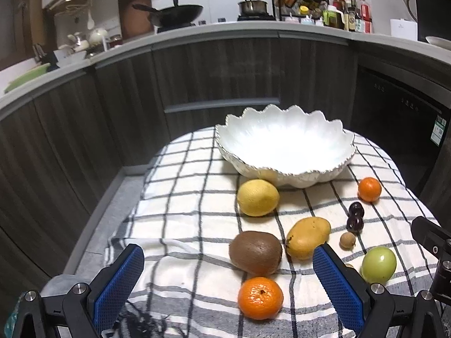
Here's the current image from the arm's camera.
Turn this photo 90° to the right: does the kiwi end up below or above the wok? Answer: below
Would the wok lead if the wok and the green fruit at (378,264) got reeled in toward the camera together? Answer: no
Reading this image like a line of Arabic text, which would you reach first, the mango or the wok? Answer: the mango
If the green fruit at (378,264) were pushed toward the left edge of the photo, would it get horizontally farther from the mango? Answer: no
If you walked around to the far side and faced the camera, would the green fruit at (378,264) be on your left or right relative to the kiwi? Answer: left
